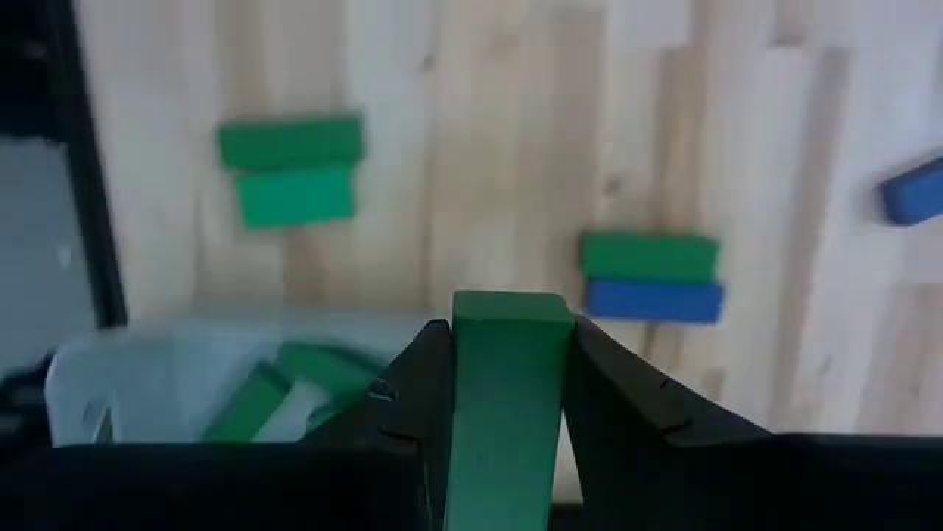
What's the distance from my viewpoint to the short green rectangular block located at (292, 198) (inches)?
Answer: 10.0
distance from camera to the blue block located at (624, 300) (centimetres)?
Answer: 26.4
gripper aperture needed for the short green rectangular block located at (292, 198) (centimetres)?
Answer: 2.8
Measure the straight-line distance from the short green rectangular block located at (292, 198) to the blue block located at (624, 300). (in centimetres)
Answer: 18.7
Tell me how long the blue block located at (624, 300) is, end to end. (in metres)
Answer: 0.074
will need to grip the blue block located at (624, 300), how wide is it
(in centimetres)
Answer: 2.1
